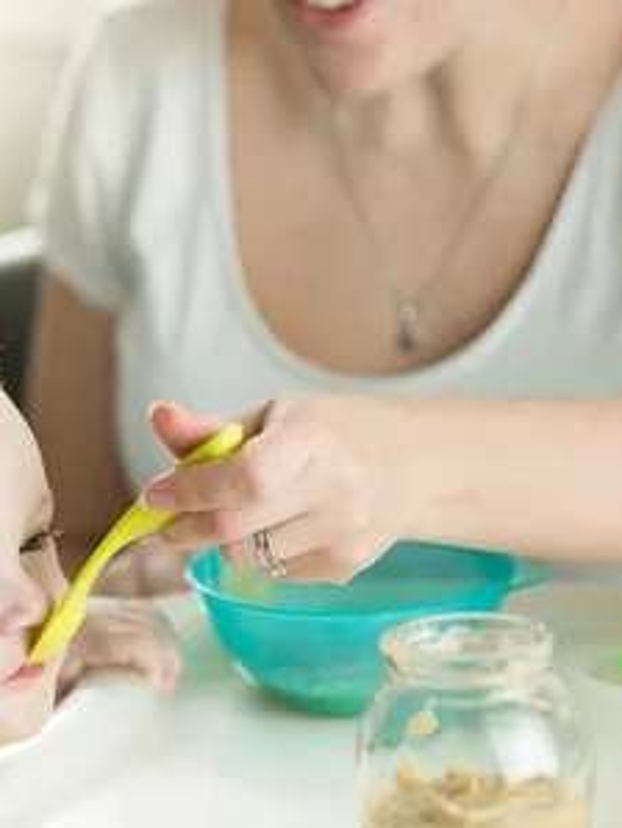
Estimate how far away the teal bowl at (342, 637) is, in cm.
123.6
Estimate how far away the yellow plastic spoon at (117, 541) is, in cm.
114.3
